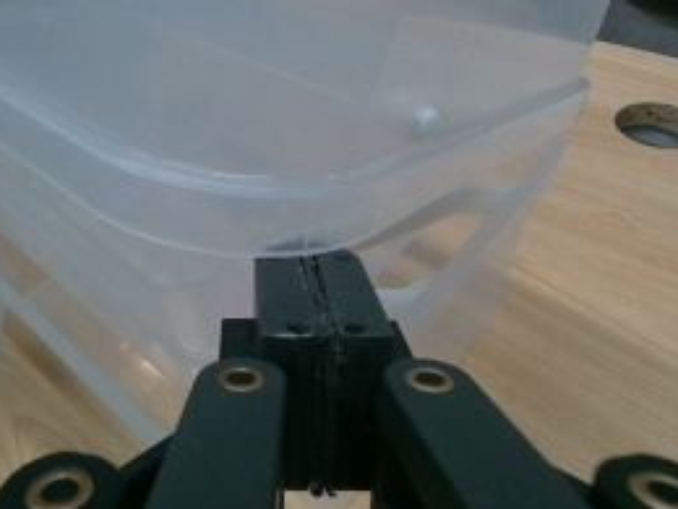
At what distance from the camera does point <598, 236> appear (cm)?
32.3 cm

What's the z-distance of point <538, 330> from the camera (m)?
0.282 m

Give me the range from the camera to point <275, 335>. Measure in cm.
8.3 cm

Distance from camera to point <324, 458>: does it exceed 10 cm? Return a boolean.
False

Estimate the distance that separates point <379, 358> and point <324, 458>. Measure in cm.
1.7 cm

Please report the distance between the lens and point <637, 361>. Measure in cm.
27.0 cm

